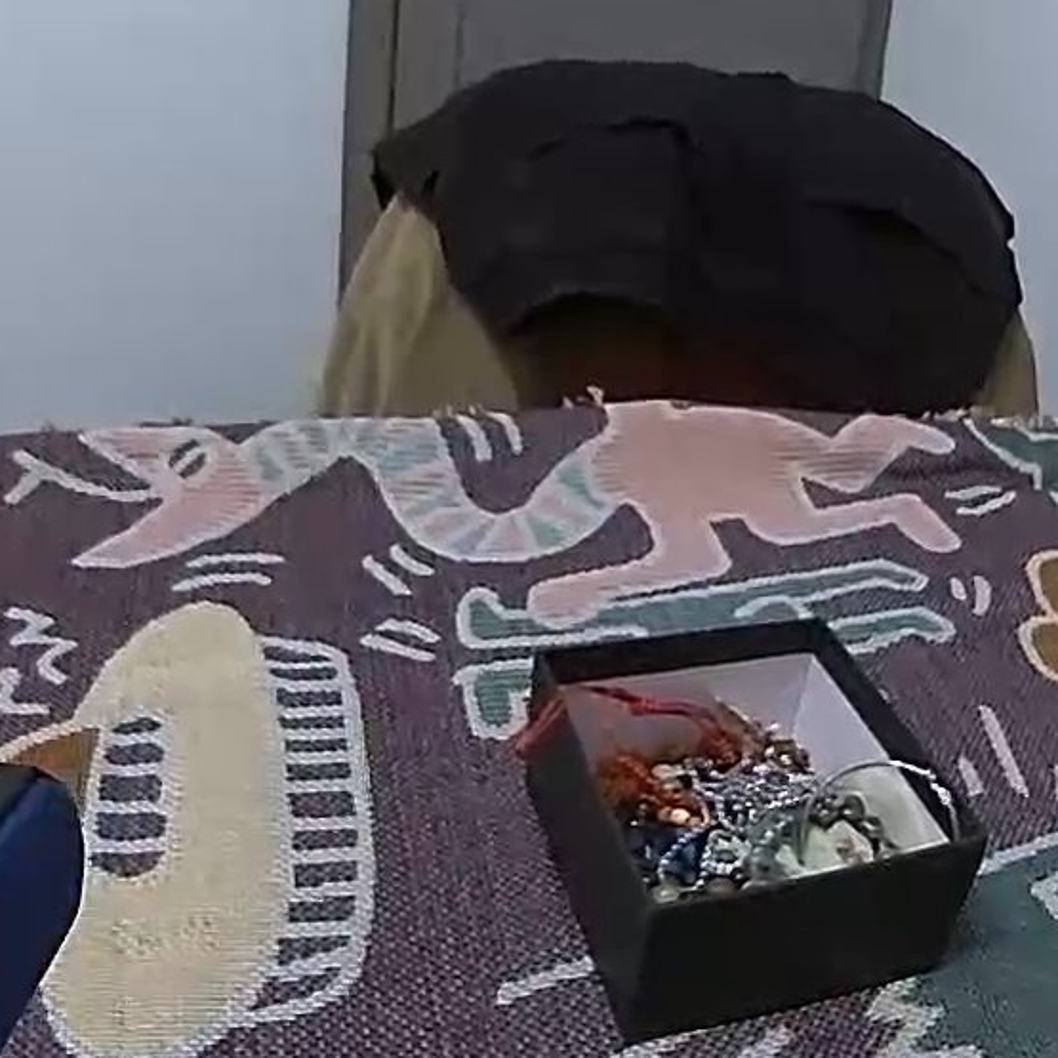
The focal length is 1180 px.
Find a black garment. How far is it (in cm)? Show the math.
Pixel: (803, 235)
Edge pixels: (375, 151), (1018, 292)
Apparent size = √((1018 − 375)² + (292 − 151)²) = 658 px
Actual size ≈ 49.4 cm
Depth = focal length × actual size ÷ apparent size = 1180 × 49.4 ÷ 658 = 88.6 cm
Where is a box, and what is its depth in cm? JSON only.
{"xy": [719, 957], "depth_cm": 28.9}
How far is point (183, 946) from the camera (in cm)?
31.1
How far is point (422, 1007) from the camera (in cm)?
30.4
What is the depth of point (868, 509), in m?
0.602
